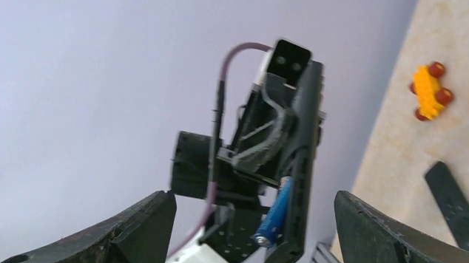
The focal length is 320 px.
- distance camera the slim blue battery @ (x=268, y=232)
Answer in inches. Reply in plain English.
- The camera depth at the slim blue battery @ (x=268, y=232) is 6.2 in.
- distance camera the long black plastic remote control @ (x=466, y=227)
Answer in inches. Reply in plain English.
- The camera depth at the long black plastic remote control @ (x=466, y=227) is 16.0 in.
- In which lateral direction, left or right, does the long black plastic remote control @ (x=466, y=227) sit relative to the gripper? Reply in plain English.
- Relative to the gripper, the long black plastic remote control @ (x=466, y=227) is on the right.
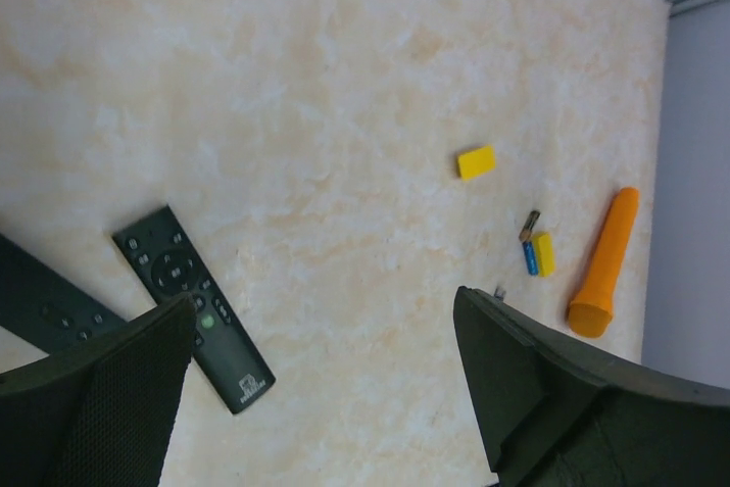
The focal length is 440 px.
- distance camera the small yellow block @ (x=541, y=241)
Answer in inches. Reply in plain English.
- The camera depth at the small yellow block @ (x=541, y=241) is 20.3 in.
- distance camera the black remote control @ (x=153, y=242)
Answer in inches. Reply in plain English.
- The camera depth at the black remote control @ (x=153, y=242) is 10.9 in.
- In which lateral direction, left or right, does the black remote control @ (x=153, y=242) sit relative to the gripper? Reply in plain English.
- Relative to the gripper, the black remote control @ (x=153, y=242) is on the left.
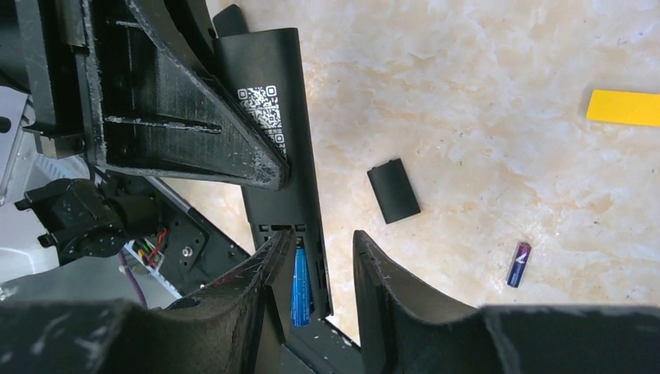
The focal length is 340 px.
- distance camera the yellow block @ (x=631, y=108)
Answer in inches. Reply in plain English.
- The camera depth at the yellow block @ (x=631, y=108) is 10.9 in.
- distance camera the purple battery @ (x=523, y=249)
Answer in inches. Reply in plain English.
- The camera depth at the purple battery @ (x=523, y=249) is 12.7 in.
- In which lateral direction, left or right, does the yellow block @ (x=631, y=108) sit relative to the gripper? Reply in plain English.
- Relative to the gripper, the yellow block @ (x=631, y=108) is on the right.
